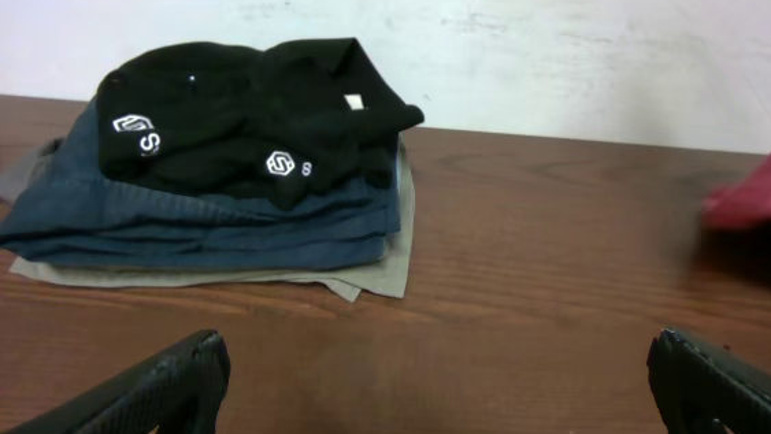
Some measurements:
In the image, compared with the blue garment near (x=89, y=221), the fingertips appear lower.
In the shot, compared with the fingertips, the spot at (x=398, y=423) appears lower.
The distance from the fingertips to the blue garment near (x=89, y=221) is 29 centimetres.
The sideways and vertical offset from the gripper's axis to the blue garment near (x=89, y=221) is 23 centimetres left and 7 centimetres down.
